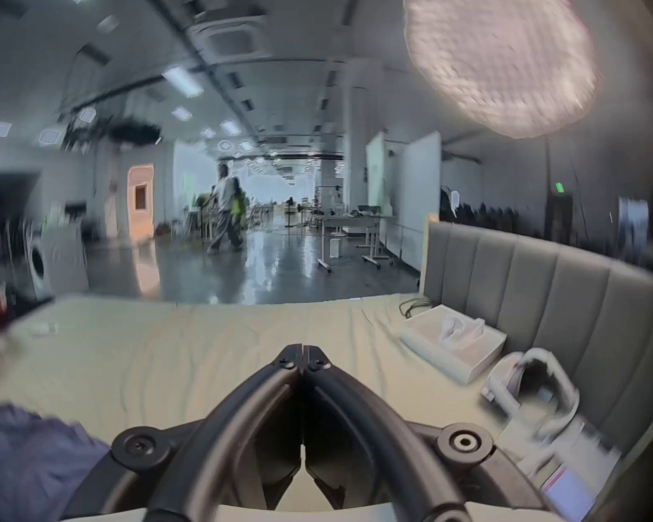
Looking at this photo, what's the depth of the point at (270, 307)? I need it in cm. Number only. 100.6
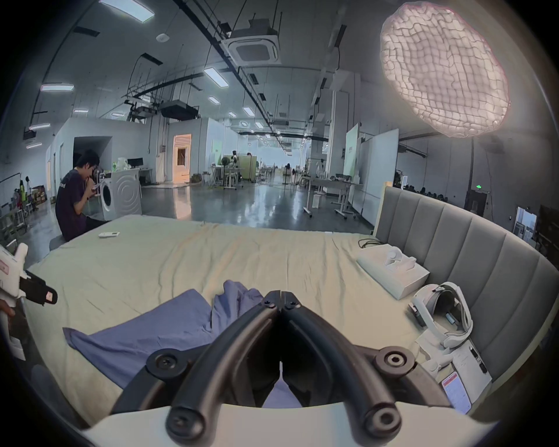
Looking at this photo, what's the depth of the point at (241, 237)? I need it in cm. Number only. 86.2
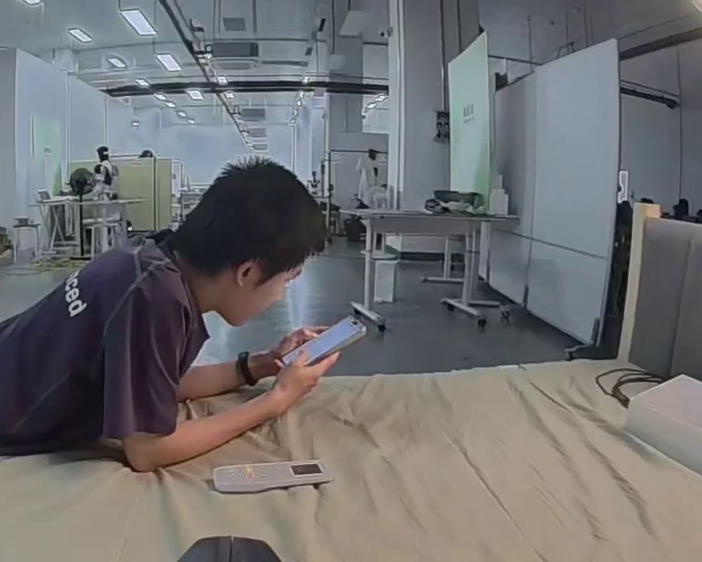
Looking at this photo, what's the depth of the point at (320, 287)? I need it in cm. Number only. 456.3
